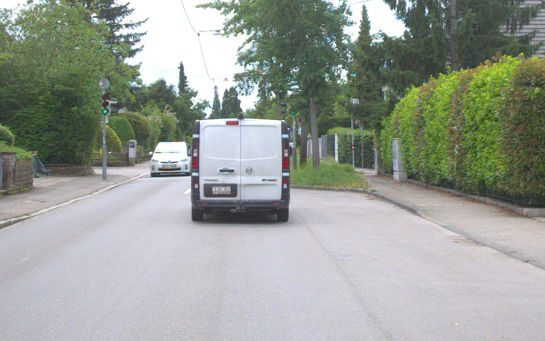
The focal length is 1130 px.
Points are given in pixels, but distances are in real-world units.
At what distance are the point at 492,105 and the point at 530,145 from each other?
3.12 meters

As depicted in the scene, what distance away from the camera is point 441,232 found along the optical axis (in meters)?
20.2

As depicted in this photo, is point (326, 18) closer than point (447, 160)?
No

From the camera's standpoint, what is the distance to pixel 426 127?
1302 inches

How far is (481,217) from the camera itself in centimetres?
2245

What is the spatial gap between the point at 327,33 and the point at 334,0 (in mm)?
2333

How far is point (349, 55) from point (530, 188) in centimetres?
1625

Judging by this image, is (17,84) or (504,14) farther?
(17,84)

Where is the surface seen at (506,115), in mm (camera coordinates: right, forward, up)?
(4703, 22804, 1089)

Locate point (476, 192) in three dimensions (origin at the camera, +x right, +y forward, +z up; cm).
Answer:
(488, 2705, -53)

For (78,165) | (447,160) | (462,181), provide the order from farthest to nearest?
(78,165), (447,160), (462,181)

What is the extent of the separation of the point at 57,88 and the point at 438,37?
51.6 ft

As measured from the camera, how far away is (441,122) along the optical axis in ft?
102

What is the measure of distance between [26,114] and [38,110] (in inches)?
19.4

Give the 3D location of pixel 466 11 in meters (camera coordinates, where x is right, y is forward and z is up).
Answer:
(7.33, 42.81, 5.96)

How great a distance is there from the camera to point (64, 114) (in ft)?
154

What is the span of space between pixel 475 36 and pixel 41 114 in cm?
1798

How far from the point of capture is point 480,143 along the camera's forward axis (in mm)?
25853

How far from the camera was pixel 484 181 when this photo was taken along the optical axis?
25.9 meters

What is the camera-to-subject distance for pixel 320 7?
36.8 metres

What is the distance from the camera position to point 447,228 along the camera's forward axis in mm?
20775

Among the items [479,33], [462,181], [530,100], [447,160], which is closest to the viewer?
[530,100]

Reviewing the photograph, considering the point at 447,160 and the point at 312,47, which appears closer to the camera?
the point at 447,160
